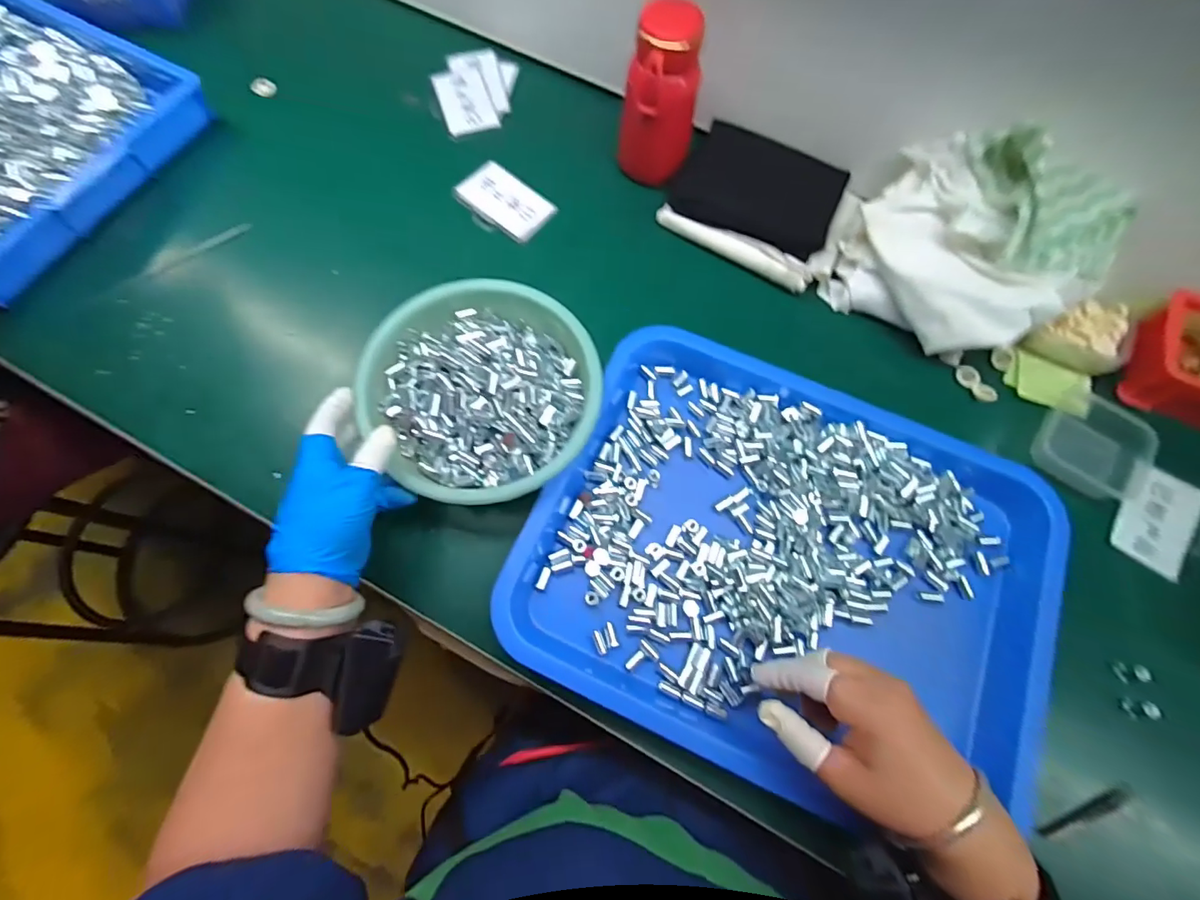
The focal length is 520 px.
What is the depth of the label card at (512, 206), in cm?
54.0
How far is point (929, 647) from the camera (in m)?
0.40
